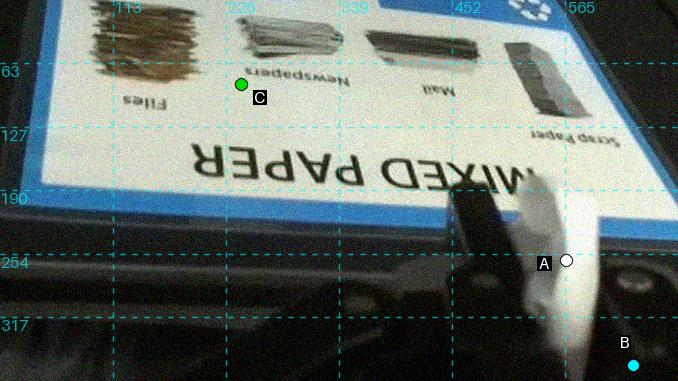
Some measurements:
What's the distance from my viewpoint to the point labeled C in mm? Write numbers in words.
Three hundred eighty millimetres.
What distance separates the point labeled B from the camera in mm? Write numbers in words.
One hundred twelve millimetres.
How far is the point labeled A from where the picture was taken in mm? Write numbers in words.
One hundred forty-one millimetres.
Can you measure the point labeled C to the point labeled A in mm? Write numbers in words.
Two hundred fifty-eight millimetres.
